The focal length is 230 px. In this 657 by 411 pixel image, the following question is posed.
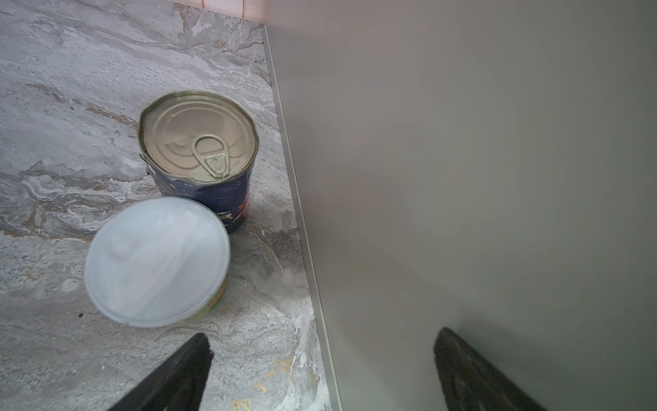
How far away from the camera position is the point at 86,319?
183mm

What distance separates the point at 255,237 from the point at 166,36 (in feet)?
0.962

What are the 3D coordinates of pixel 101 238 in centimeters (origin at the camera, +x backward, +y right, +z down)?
(-13.7, -13.1, 1.4)

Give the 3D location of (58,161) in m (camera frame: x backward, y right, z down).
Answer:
(-0.217, -0.249, -0.046)

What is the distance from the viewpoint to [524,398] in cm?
6.0

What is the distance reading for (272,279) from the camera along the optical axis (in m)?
0.241

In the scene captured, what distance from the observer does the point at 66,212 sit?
8.04 inches

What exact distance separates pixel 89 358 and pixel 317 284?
0.187 m

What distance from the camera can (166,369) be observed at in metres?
0.073

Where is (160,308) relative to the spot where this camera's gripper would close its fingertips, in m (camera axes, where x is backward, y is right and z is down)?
(-0.037, -0.091, 0.000)

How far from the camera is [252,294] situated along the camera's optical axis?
22.9 centimetres

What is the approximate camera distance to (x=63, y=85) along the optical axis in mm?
244

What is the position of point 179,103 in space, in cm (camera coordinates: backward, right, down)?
(-16.2, -10.0, -7.2)

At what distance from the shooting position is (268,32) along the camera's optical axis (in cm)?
35.9

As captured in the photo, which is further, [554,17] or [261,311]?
[261,311]

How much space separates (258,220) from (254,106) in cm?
15.9

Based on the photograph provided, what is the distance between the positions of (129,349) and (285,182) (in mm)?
205

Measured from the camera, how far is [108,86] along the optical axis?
261 millimetres

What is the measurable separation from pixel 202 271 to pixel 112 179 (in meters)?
0.168

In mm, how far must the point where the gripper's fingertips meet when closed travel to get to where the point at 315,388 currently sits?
161

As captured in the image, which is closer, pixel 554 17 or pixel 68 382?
pixel 554 17

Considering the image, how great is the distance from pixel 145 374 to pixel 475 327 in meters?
0.234

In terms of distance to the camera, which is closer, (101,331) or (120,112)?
(101,331)

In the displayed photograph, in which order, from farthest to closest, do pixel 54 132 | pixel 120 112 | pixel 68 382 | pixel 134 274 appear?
pixel 120 112 > pixel 54 132 > pixel 68 382 > pixel 134 274

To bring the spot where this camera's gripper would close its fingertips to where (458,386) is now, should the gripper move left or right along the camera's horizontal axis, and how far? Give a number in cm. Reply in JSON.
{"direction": "right", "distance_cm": 4.8}

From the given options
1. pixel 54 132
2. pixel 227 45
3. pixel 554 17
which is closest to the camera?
pixel 554 17

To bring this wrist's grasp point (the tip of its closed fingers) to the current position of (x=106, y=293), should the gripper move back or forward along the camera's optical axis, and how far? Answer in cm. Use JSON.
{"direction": "forward", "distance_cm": 3.2}
